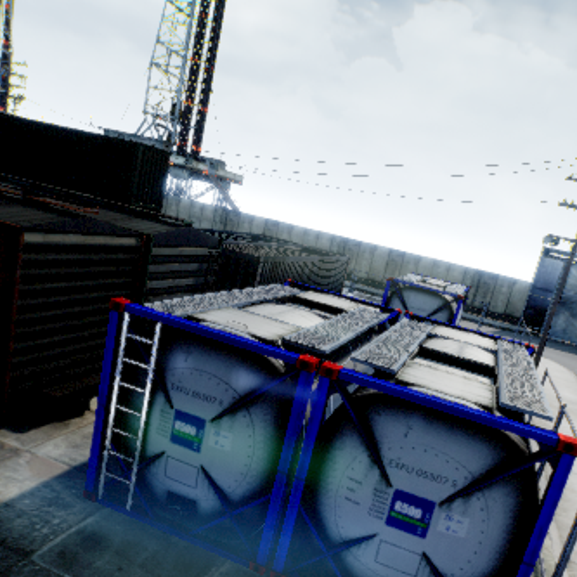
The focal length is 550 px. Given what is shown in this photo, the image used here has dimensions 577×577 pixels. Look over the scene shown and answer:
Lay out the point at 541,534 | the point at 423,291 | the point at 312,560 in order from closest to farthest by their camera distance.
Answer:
1. the point at 541,534
2. the point at 312,560
3. the point at 423,291

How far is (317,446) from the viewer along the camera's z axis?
22.7ft

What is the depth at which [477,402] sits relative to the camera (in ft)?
21.6

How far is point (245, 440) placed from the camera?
23.2ft

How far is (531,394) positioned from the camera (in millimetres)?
7648

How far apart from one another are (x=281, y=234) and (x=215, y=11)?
1121 inches

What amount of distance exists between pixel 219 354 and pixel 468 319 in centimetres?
3590

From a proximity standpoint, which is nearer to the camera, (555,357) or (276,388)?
(276,388)

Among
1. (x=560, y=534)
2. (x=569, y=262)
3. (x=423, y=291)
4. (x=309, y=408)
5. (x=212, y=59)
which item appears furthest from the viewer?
(x=212, y=59)

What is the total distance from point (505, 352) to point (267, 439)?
579 centimetres

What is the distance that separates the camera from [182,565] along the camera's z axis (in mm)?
6876

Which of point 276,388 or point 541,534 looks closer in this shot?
point 541,534

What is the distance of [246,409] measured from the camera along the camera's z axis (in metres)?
7.07

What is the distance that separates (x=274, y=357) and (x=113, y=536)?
10.9 ft

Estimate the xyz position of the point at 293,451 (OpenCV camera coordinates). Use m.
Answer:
(0.07, 2.10, 6.83)

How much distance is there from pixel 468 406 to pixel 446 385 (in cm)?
72

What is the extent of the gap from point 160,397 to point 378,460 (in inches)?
120

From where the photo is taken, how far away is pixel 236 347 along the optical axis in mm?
7227

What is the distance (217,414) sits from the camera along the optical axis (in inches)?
281

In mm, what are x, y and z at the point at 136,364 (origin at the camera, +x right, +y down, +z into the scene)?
(-2123, 1109, 7722)

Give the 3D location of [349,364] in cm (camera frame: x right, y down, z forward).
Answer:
(108, 140, 970)

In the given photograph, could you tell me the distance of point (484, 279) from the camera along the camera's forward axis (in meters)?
42.6

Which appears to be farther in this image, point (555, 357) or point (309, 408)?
point (555, 357)
